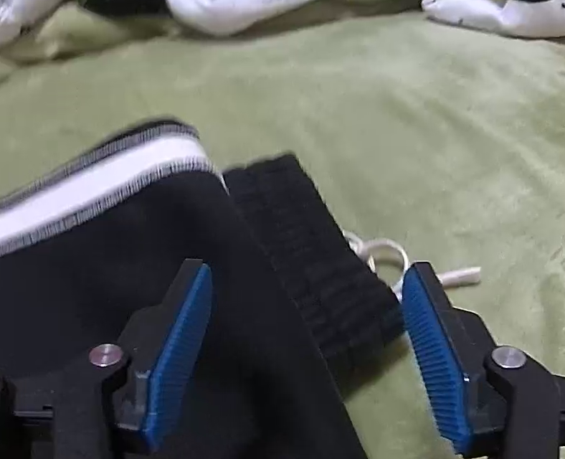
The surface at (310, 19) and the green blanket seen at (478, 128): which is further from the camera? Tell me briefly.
Looks like the surface at (310, 19).
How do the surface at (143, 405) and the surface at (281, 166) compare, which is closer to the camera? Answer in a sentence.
It's the surface at (143, 405).
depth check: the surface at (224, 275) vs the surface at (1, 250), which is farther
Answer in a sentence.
That's the surface at (1, 250).
